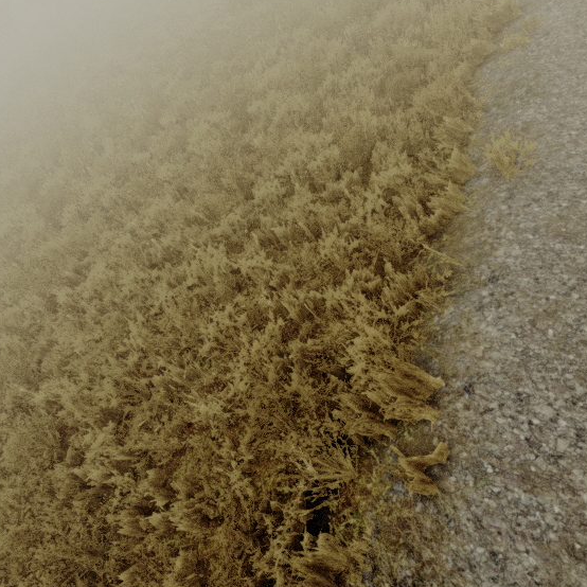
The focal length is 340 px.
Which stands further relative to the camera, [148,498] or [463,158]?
[463,158]

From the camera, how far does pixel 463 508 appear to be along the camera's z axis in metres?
2.14

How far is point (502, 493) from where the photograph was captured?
2101 millimetres

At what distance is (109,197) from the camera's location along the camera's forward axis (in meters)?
6.65

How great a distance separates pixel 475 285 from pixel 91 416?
4225 mm

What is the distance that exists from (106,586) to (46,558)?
60 cm

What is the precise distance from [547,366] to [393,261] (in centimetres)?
185

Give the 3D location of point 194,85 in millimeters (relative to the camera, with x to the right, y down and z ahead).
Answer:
(-2423, -5016, 8361)

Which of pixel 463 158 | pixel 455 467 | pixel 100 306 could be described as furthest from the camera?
pixel 100 306

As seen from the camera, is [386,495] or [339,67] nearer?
[386,495]

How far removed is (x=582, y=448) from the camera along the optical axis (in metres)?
2.11

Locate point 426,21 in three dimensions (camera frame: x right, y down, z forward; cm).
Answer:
(239, -489, 649)

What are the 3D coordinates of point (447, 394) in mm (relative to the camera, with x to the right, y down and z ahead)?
(1168, 780, 2605)

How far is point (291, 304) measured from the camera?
12.7ft

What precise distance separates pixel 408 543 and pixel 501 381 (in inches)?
50.2

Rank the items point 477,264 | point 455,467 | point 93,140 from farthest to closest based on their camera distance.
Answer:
point 93,140 → point 477,264 → point 455,467

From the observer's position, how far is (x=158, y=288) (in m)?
4.35

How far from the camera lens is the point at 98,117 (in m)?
9.59

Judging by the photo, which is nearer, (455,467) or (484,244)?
(455,467)

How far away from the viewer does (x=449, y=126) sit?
4.52 meters

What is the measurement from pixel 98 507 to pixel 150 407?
1.13m

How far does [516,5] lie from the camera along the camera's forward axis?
17.3 feet
